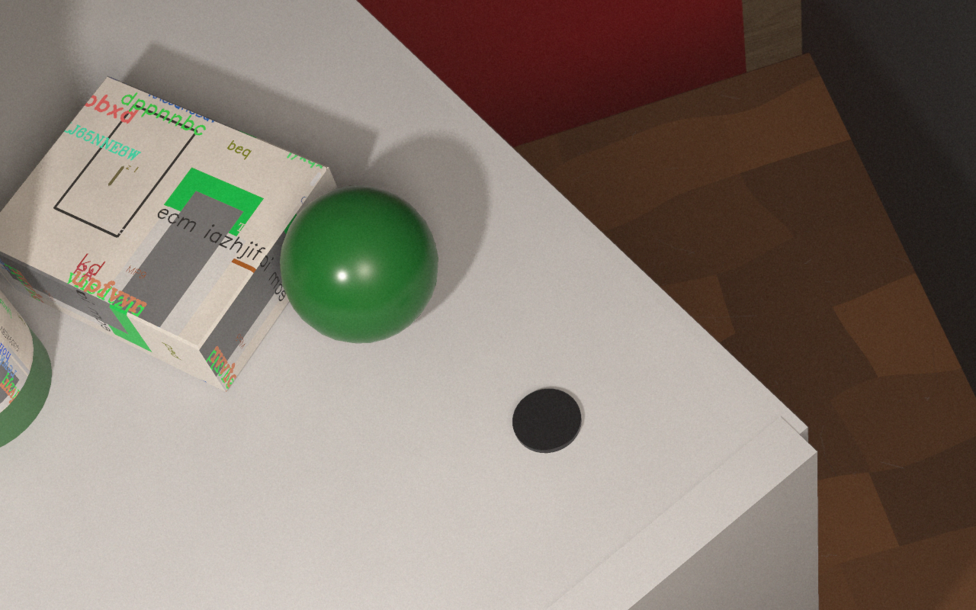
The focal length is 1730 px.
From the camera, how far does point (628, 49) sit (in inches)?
47.21

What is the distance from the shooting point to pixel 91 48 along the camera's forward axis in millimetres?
602

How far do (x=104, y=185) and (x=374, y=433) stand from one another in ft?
0.38

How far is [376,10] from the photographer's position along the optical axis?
110.0 cm

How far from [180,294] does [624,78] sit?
2.479 feet

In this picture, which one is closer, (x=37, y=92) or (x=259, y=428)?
(x=259, y=428)

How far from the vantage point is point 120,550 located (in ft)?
1.65

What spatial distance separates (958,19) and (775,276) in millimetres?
230

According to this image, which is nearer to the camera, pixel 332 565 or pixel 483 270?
pixel 332 565

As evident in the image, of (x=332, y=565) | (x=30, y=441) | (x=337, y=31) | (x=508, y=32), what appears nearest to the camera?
(x=332, y=565)

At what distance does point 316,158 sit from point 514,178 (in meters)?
0.07

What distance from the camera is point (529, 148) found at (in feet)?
3.08

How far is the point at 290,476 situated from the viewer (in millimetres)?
504

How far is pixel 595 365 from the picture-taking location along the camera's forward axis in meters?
0.51

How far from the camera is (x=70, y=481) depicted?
0.52 meters

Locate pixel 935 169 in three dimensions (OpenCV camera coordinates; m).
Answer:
(0.199, -0.060, 0.767)

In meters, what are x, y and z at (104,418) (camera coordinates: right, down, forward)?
(-0.116, 0.035, 0.525)
